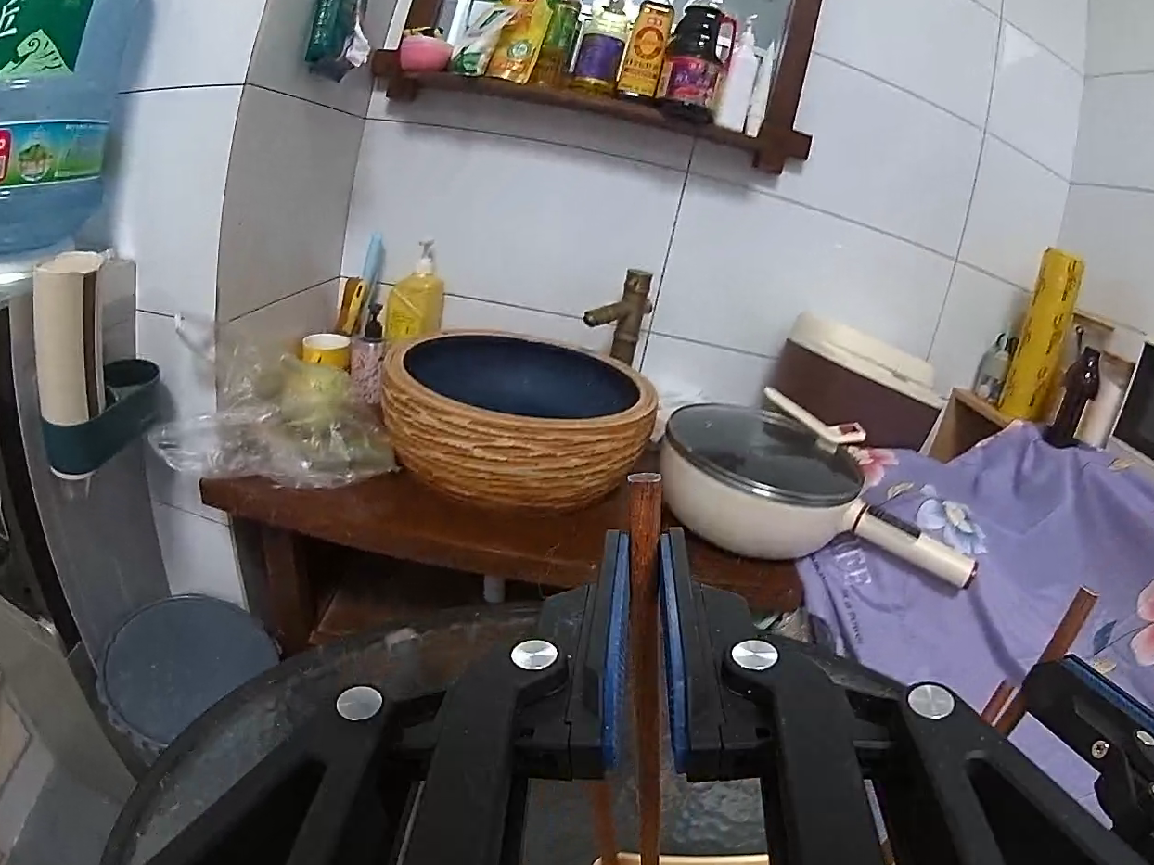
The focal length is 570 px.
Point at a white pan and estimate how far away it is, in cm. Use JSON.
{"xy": [753, 484], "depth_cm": 65.5}
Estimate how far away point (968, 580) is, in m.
0.620
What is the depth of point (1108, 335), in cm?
84.6
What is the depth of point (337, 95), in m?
0.704
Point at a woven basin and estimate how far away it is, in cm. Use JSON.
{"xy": [491, 416], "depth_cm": 60.5}
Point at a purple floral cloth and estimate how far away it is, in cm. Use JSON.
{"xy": [1032, 504], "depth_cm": 80.0}
